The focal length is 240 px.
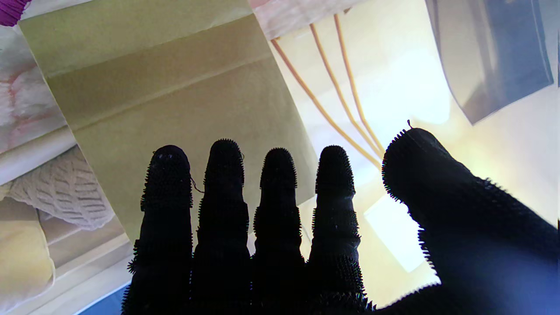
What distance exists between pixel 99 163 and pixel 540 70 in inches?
42.37

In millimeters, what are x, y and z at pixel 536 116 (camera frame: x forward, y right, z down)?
(692, 767, -130)

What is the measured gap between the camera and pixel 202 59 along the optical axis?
0.806ft

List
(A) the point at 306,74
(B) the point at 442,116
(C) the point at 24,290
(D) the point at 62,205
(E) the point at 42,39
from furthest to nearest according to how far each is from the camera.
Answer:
1. (B) the point at 442,116
2. (A) the point at 306,74
3. (D) the point at 62,205
4. (C) the point at 24,290
5. (E) the point at 42,39

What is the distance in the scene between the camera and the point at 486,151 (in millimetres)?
644

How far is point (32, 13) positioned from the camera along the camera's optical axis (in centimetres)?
20.0

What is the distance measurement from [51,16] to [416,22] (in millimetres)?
702

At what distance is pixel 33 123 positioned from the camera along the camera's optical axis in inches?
14.26

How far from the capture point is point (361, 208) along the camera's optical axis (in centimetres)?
51.1

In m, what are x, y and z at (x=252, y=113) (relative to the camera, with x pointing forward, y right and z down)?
(0.254, -0.025, -0.050)

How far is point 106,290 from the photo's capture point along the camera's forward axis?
373 mm

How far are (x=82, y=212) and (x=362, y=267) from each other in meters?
0.529

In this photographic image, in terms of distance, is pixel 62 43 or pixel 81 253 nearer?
pixel 62 43

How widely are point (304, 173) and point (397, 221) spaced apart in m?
0.375

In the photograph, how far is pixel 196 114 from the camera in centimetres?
23.7

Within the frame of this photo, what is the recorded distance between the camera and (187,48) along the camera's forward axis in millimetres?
243

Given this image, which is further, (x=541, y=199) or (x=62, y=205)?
(x=541, y=199)

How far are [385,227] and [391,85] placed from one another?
343 millimetres

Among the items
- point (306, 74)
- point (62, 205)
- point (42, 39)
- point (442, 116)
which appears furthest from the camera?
point (442, 116)

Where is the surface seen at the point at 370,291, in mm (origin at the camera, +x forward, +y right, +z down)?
(478, 189, 263)

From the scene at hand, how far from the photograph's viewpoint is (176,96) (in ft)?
0.768

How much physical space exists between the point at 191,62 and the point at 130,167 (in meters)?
0.118

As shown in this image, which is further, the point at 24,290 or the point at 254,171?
the point at 24,290
